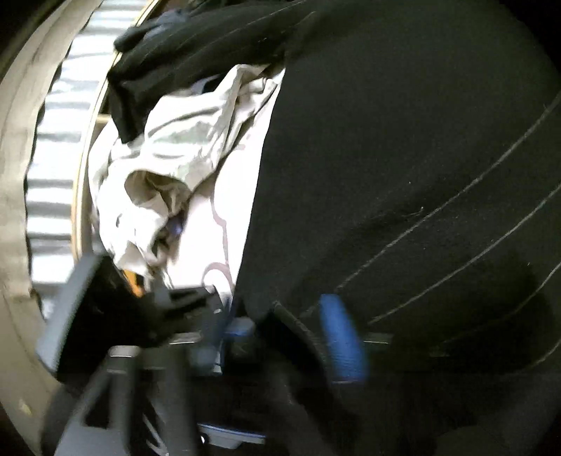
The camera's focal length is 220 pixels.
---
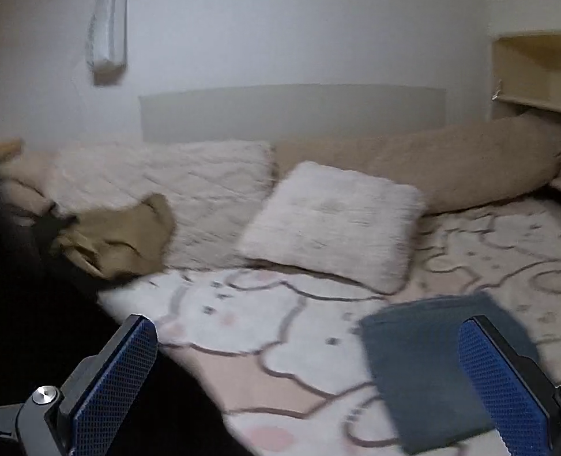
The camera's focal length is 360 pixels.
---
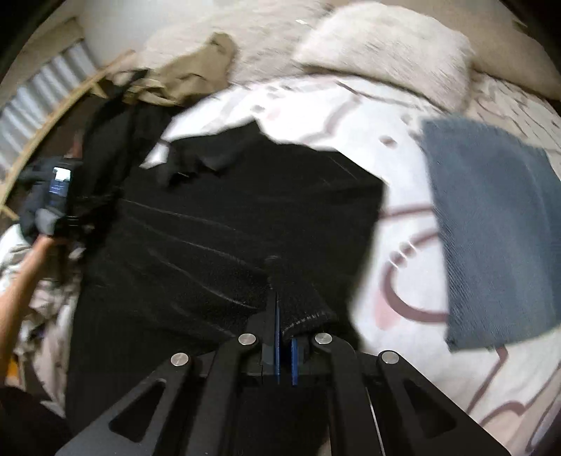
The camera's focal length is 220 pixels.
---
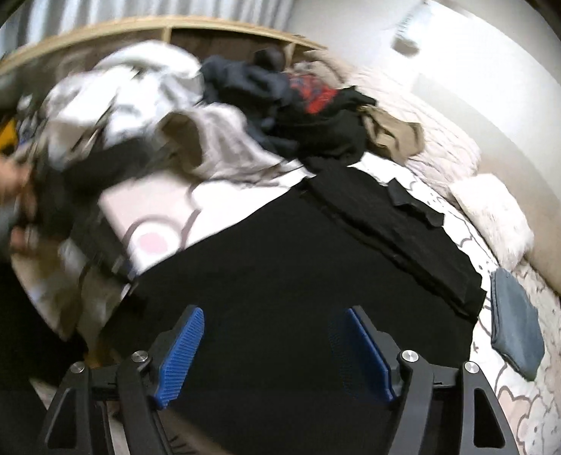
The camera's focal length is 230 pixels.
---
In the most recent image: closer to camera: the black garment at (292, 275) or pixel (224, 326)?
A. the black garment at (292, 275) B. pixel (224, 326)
B. pixel (224, 326)
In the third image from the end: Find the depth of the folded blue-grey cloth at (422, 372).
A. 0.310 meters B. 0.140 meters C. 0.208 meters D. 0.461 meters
D. 0.461 meters
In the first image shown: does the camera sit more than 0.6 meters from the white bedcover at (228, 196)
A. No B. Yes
A. No
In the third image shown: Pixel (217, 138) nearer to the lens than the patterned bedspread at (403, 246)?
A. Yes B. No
B. No
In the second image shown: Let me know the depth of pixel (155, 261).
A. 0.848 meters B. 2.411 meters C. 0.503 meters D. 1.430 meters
A. 0.848 meters
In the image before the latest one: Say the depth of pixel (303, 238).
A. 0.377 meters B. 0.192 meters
B. 0.192 meters
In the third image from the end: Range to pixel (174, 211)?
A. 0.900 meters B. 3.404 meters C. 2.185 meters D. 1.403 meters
A. 0.900 meters
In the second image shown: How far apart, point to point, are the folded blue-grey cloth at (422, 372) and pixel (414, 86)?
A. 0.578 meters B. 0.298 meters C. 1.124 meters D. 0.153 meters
C. 1.124 meters
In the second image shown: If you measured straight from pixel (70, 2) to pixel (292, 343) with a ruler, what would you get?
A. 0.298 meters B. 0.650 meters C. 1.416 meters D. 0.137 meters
C. 1.416 meters
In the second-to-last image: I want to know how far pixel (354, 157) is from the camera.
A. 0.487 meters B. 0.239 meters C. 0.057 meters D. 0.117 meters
B. 0.239 meters
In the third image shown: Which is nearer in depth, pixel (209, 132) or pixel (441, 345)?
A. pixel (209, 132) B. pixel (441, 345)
B. pixel (441, 345)
